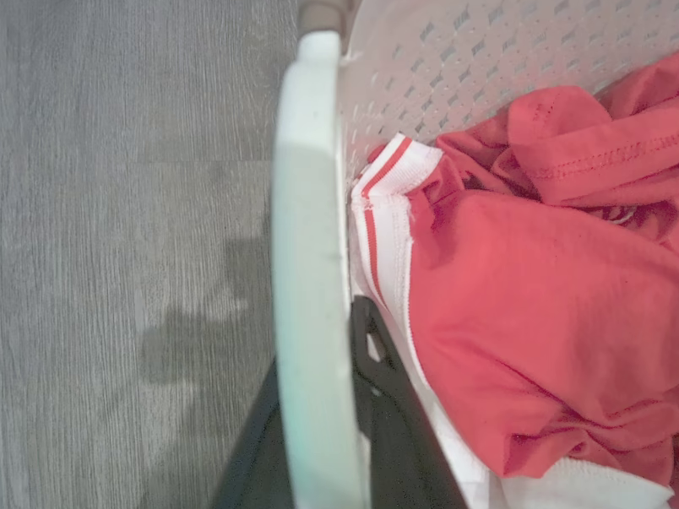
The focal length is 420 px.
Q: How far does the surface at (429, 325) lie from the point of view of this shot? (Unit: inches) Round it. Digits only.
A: 6
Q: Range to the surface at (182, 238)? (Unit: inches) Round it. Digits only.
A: 14
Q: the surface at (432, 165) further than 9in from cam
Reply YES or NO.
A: NO.
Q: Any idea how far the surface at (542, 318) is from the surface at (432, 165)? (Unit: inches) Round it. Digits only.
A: 3
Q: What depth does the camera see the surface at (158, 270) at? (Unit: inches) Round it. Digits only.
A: 14
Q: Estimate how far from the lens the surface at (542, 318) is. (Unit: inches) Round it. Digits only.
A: 6
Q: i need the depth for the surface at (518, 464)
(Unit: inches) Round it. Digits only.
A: 6
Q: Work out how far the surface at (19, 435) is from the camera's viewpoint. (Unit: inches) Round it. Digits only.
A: 13
